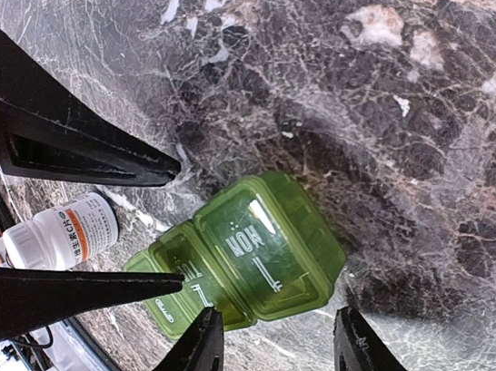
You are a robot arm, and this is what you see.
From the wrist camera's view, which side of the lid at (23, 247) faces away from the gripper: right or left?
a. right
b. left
b.
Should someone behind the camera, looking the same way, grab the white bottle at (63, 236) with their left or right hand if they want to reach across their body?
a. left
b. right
b.
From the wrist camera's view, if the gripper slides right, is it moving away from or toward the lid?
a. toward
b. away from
b.
